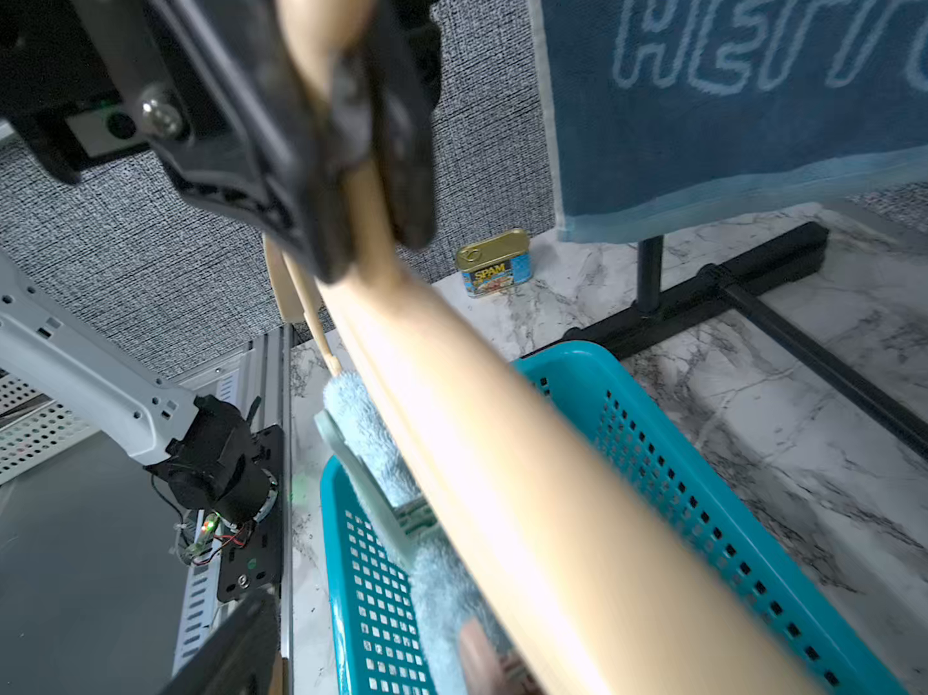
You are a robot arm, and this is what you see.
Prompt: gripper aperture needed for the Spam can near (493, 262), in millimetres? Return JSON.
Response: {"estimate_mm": 93}

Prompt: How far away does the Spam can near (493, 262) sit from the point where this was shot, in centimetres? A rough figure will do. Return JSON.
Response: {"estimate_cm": 59}

